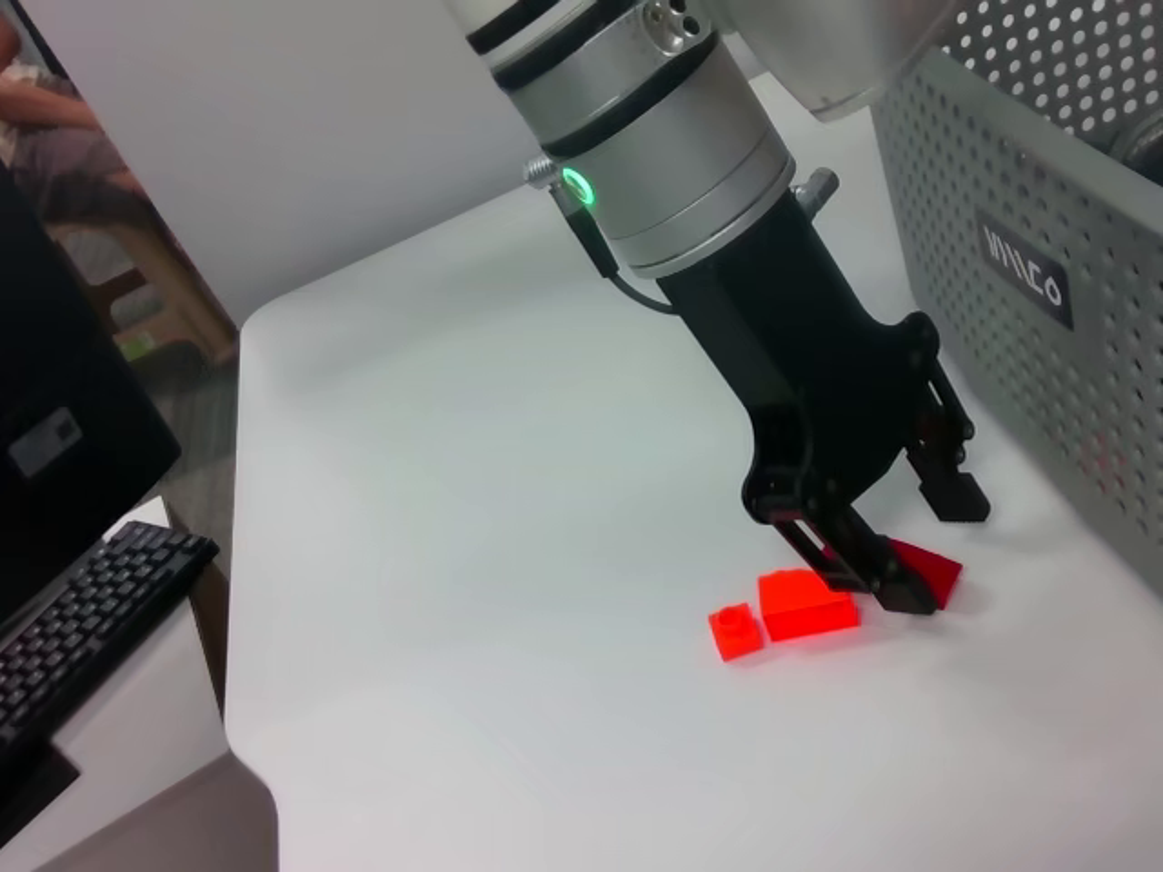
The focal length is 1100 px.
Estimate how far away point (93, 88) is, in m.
0.694
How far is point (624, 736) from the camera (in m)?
0.394
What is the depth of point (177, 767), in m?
0.767
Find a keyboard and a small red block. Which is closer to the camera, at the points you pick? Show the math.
Keyboard: at (135, 580), depth: about 91.3 cm
Small red block: at (796, 604), depth: about 39.0 cm
Compare the depths: 39.0 < 91.3
Answer: small red block
